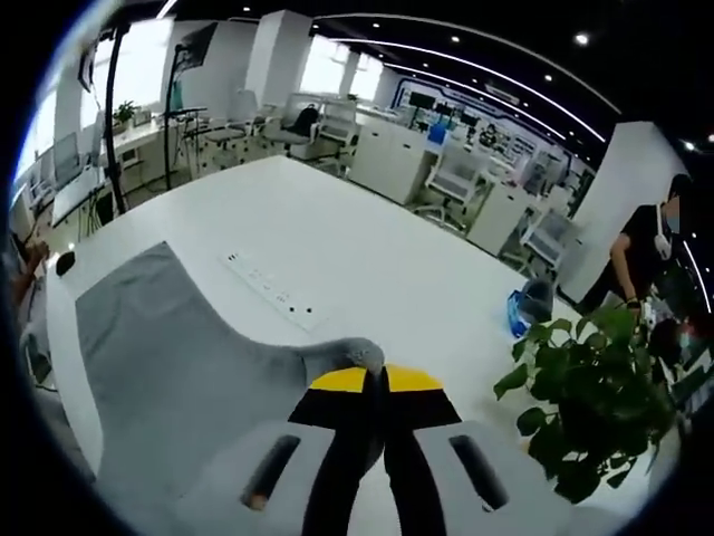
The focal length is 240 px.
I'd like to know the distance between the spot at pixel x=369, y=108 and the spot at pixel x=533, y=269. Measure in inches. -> That's roughly 196.3 in.
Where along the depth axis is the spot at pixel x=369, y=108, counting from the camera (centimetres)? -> 488.1 cm, roughly.
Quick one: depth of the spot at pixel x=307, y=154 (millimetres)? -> Depth: 3082 mm.
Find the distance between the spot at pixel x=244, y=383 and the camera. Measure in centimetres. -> Maybe 28.1 cm.
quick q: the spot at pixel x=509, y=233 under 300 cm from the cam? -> Yep
